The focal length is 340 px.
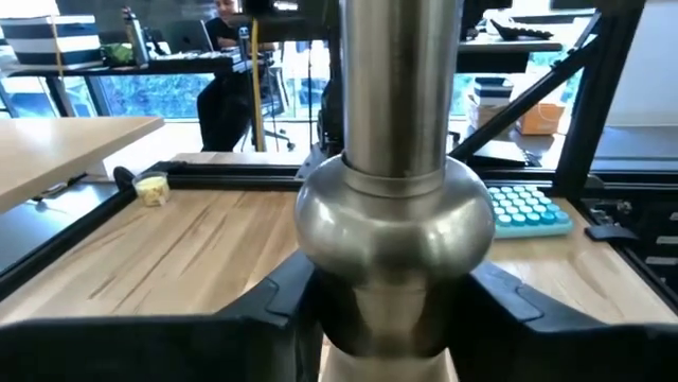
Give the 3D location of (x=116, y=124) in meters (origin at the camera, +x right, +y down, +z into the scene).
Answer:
(-0.516, -0.157, 0.776)

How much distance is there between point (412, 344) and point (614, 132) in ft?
11.602

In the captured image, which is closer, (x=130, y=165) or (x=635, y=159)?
(x=130, y=165)

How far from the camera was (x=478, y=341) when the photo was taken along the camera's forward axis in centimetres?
7.1

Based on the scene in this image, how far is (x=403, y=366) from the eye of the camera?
0.257ft

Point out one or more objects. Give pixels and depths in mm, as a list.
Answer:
- round bulge (394,216): 65 mm

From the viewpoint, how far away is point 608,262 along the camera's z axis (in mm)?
417

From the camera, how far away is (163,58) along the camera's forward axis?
167.4 centimetres

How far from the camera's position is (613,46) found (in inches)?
16.94

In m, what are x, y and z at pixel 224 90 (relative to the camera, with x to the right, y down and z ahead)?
(-0.754, -0.658, 2.188)

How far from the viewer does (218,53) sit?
5.756ft

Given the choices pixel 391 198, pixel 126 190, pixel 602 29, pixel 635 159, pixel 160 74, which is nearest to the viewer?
pixel 391 198

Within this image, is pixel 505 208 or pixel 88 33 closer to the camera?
pixel 505 208

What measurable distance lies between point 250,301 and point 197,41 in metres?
2.147

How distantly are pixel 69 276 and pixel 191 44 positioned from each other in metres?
1.780

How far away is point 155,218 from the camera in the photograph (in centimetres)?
55.4

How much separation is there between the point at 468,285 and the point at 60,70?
2.185 metres

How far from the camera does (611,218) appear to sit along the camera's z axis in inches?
21.49
